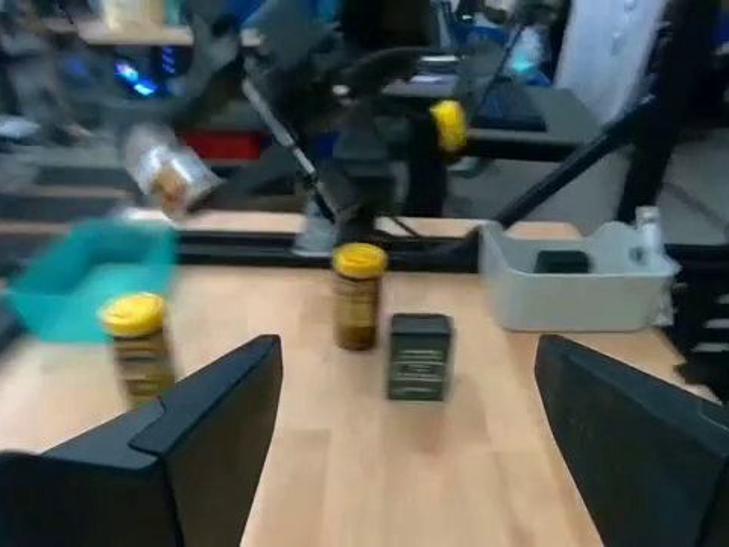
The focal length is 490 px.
**Find which of the spot at pixel column 81, row 184 and the spot at pixel column 293, row 289 lies farther from the camera.**
spot at pixel column 81, row 184

**Find which of the spot at pixel column 591, row 488 and the spot at pixel column 585, row 87 lies farther from the camera.**
spot at pixel column 585, row 87

**Find which of the spot at pixel column 302, row 499 and the spot at pixel column 117, row 490 lies farther from the camera.**
spot at pixel column 302, row 499

**What is the distance between the camera and the spot at pixel column 430, row 202 (mm)? Digits only.**
1160

**How much is the distance from the spot at pixel column 81, row 184 to the spot at pixel column 585, row 87 (mm)? Digits only.**
3659

**Estimate, in the real 3D scene, the distance from the spot at pixel column 430, row 202 to the spot at pixel column 302, row 499. (Unit: mm) Digits only.**
879

